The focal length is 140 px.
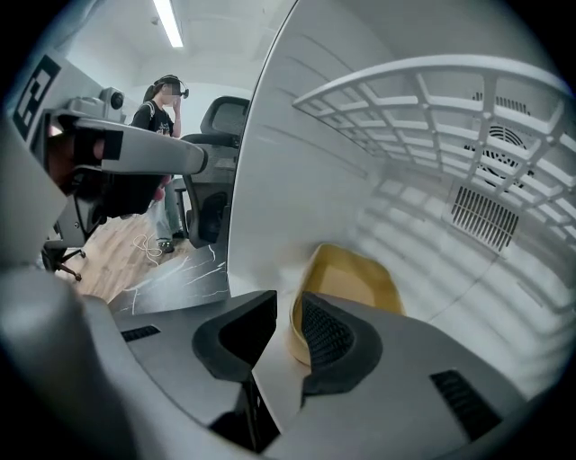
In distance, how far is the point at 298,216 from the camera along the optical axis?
0.554 ft

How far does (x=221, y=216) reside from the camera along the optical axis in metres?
0.732

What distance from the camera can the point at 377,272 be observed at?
0.179 metres

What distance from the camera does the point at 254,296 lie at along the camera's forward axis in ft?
0.305

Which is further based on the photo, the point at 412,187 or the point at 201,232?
the point at 201,232

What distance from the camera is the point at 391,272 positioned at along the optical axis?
178 mm

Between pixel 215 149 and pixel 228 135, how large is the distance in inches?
3.05

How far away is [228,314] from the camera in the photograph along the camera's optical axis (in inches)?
2.54

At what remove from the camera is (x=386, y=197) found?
0.615ft

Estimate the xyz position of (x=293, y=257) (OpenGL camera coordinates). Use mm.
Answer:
(7, -42, -193)

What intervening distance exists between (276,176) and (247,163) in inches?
1.25

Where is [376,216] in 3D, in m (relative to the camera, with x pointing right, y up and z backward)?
(0.144, 0.020, -0.202)

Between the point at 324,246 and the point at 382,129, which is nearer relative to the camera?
the point at 382,129

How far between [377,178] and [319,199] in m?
0.120

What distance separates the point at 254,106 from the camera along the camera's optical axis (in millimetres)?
98

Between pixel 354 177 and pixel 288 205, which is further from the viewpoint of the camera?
pixel 354 177

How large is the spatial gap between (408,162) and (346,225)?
13.5cm

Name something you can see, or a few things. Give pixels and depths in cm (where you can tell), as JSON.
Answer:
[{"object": "fridge", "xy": [296, 179], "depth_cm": 14.7}, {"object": "yellow container", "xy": [350, 278]}, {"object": "wire shelf", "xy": [432, 100]}]
